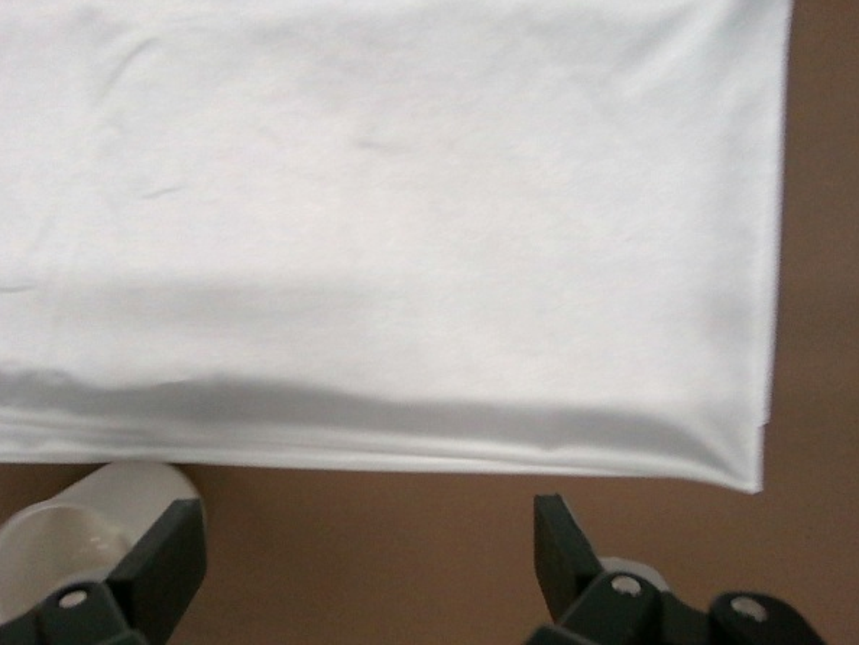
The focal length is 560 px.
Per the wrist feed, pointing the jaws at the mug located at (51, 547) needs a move down.
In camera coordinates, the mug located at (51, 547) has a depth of 0.328 m.
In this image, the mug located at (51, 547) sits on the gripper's left.
